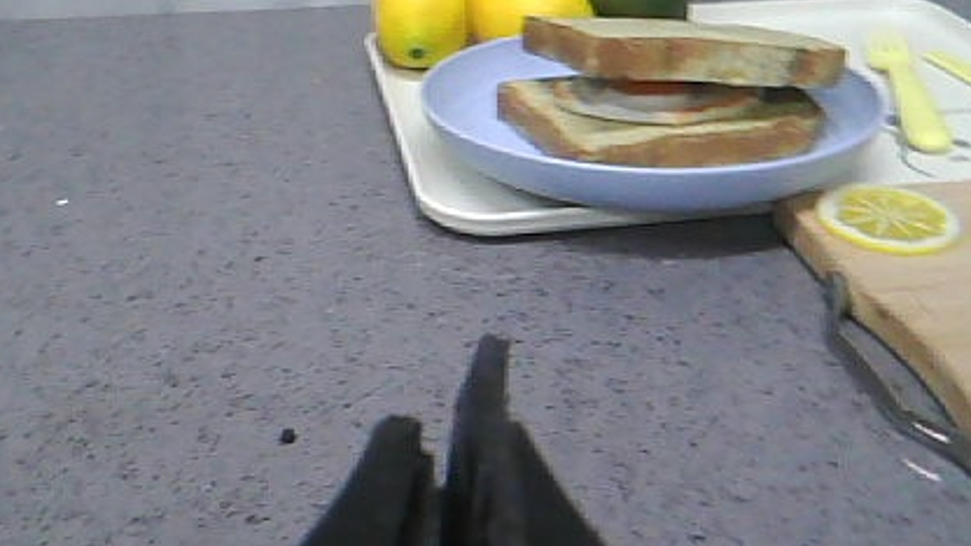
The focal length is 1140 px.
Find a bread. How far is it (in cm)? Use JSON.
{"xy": [603, 47], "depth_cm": 49.6}
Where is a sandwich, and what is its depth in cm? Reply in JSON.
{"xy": [664, 94], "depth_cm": 53.5}
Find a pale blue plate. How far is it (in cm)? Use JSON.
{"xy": [463, 82], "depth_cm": 60.7}
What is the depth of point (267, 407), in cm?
40.5
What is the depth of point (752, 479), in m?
0.37
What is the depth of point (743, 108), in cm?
53.8
